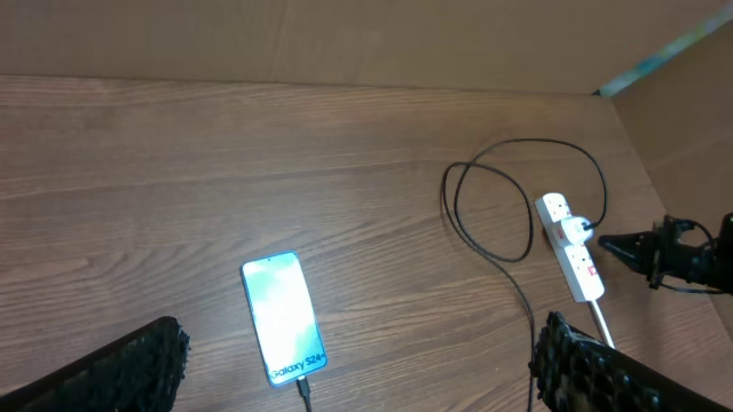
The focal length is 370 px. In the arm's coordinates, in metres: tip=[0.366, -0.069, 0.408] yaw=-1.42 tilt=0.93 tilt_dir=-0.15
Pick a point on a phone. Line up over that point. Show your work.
Phone: pixel (283, 316)
Going straight down, the gripper lands at: (238, 361)
Offset right in the image ~ 0.048 m
Offset up in the image ~ 0.055 m
Image right, in the arm's axes = (cos(yaw), sin(yaw)) = (cos(-1.42), sin(-1.42)) = (0.150, -0.989)
Image up, in the arm's axes = (-sin(yaw), cos(yaw)) = (0.989, 0.150)
Move = offset right * image right + offset up * image up = 0.048 * (0.150, -0.989) + 0.055 * (0.989, 0.150) = (0.062, -0.039) m
New position = tip + move = (0.366, -0.069) + (0.062, -0.039) = (0.428, -0.108) m
Distance to move = sqrt(0.062**2 + (-0.039)**2) = 0.073 m
Lined up to begin with (within 0.02 m)? 0.073 >= 0.02, so no
